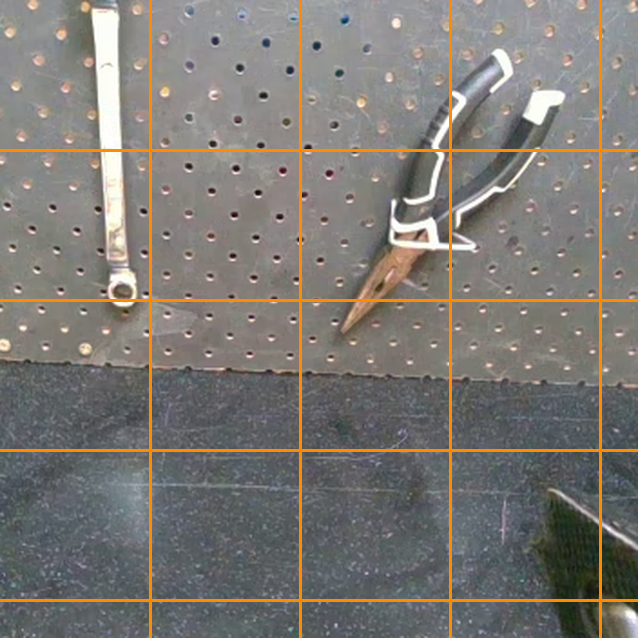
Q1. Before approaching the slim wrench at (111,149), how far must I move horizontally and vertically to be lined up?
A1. left 8.6 cm; up 1.3 cm

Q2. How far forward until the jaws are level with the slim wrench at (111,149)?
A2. 24.1 cm

